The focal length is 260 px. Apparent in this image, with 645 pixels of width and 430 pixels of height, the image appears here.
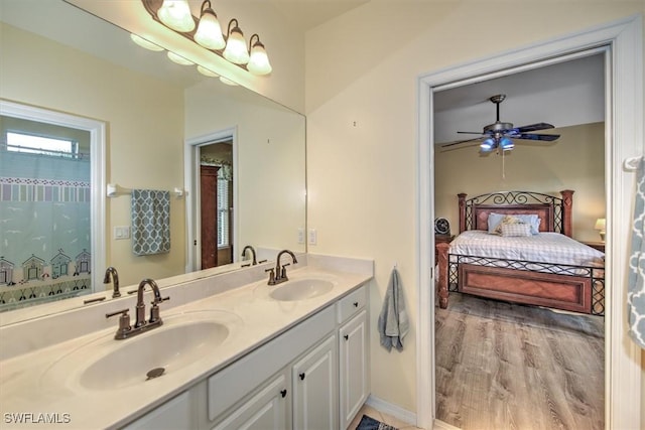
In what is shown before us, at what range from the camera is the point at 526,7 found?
1.32 metres

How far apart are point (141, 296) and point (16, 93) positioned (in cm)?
84

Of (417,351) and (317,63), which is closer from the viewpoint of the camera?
(417,351)

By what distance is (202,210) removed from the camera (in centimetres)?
153

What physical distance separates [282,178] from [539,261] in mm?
3428

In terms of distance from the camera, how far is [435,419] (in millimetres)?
1706

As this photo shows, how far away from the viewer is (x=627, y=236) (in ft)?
3.75

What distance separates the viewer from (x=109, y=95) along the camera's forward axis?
1.14 metres

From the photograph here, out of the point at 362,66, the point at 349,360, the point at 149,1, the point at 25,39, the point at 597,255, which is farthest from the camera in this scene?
the point at 597,255

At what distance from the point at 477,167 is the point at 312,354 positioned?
5.58 meters

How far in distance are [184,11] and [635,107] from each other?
78.4 inches

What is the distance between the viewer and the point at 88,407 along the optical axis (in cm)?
63

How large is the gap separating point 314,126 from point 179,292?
1461 millimetres

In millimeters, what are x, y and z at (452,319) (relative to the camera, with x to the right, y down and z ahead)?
(1586, 1283, 3211)

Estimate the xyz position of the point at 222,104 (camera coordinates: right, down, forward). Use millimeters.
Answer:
(-609, -673, 1593)

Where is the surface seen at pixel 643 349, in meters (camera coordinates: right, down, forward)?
(1.40, 0.59, 1.14)

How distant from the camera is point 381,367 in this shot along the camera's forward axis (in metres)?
1.78

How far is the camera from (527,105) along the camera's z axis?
322 centimetres

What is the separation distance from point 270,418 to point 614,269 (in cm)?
162

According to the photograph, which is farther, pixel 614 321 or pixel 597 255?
pixel 597 255

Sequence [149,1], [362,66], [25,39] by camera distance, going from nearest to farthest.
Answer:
1. [25,39]
2. [149,1]
3. [362,66]

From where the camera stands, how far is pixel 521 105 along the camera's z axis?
3.23 metres

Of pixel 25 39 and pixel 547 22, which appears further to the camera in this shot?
pixel 547 22
